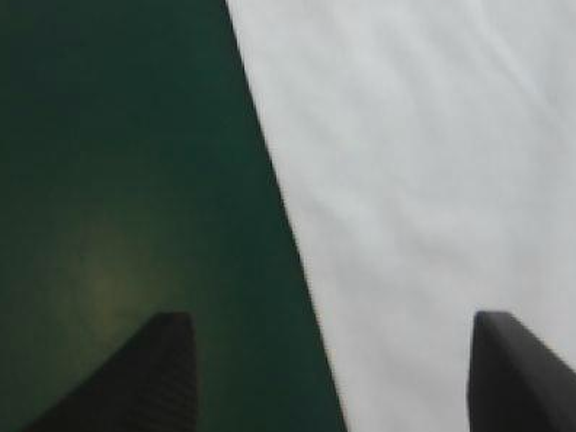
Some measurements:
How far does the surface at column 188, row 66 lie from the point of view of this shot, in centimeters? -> 26 centimetres
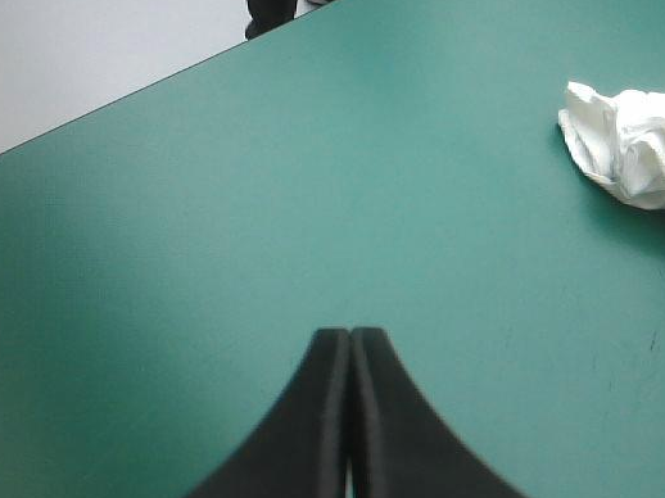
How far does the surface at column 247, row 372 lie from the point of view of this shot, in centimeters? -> 52 centimetres
